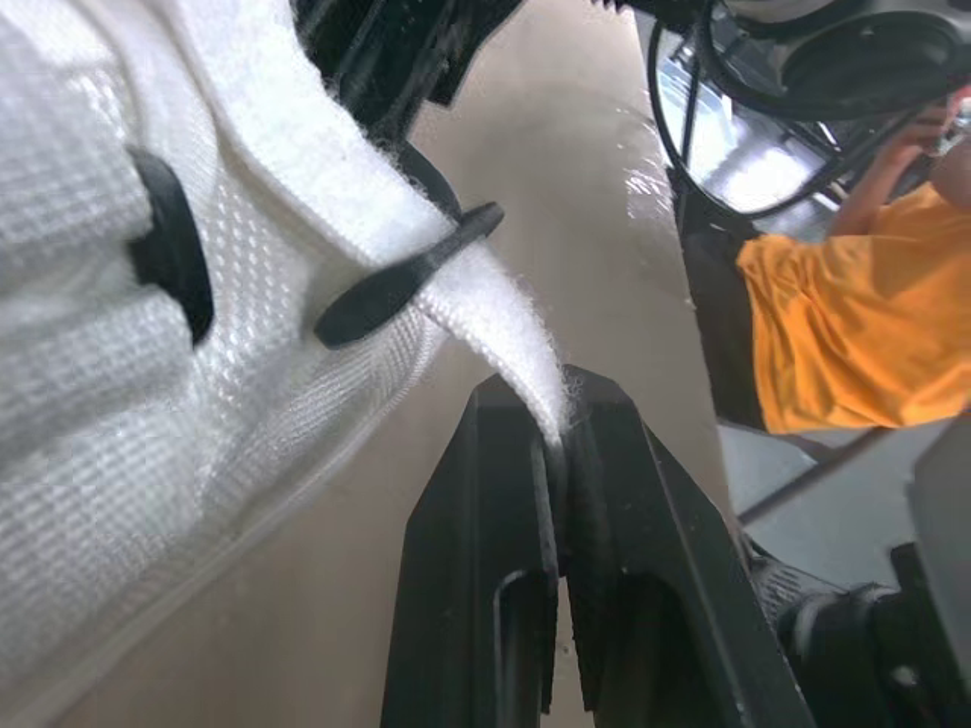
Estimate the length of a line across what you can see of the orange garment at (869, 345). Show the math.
Actual size ≈ 27.7 cm
Edges: (853, 235), (882, 425)
Apparent size = √((882 - 853)² + (425 - 235)²) = 192 px
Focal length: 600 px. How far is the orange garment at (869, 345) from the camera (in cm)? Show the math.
Depth = focal length · actual size / apparent size = 600 · 27.7 / 192 = 86.6 cm
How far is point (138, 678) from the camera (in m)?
0.08
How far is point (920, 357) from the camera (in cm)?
79.6
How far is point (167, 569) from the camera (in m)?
0.07
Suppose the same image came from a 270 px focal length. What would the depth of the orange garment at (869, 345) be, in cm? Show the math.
Depth = focal length · actual size / apparent size = 270 · 27.7 / 192 = 39.0 cm
